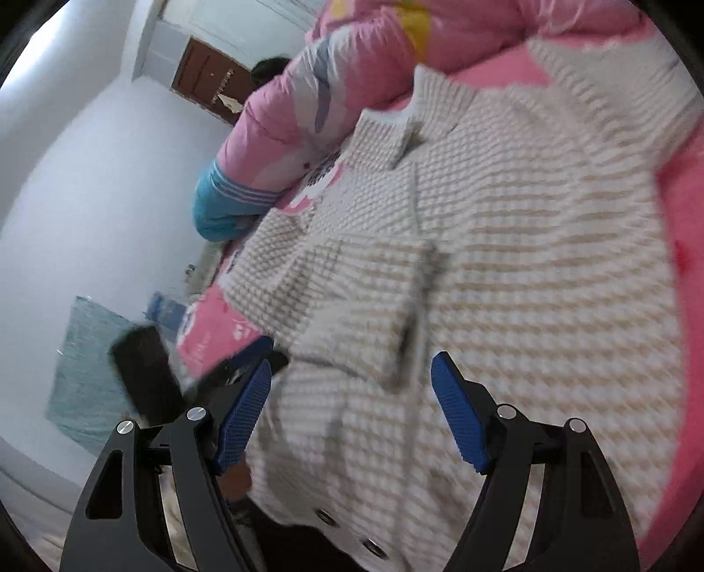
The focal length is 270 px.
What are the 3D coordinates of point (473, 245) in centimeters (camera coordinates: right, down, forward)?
(9.1, -3.2, 18.5)

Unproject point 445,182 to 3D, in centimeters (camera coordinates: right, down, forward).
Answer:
(9.3, -10.3, 23.9)

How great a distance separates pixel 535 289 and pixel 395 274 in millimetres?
107

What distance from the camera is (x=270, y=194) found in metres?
0.779

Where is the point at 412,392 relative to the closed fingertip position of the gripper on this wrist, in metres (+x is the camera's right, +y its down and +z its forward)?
(0.041, 0.034, 0.043)

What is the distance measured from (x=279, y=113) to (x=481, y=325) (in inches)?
26.03

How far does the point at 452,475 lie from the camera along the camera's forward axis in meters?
0.120

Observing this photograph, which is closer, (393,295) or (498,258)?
(498,258)

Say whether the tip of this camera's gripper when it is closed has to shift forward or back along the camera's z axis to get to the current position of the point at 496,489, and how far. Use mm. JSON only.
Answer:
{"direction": "back", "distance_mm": 86}

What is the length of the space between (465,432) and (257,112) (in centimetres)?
75.4

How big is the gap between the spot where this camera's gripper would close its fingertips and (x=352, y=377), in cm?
10.0

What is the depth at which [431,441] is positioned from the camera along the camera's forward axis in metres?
0.143

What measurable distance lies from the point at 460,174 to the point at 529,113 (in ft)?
0.336

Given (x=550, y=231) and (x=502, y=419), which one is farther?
(x=550, y=231)

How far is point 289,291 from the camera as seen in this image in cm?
33.1

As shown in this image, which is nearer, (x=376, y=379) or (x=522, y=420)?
(x=522, y=420)

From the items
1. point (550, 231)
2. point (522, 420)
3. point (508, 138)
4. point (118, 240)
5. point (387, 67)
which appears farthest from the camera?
point (118, 240)

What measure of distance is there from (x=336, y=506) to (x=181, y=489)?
0.172 m

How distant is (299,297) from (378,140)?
0.261 metres

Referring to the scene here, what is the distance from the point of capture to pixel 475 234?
0.186m

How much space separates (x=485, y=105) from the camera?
0.750 feet

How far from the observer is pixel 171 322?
178.6cm

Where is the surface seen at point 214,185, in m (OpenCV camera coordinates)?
(-0.422, -0.319, 0.725)

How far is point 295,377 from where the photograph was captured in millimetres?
281

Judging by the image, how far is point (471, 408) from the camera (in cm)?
7.5

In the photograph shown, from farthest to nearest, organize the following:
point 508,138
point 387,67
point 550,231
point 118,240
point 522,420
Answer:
point 118,240 > point 387,67 > point 508,138 > point 550,231 > point 522,420

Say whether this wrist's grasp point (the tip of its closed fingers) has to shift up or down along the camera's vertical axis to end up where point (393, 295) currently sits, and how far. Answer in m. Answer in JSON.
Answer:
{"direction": "up", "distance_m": 0.032}
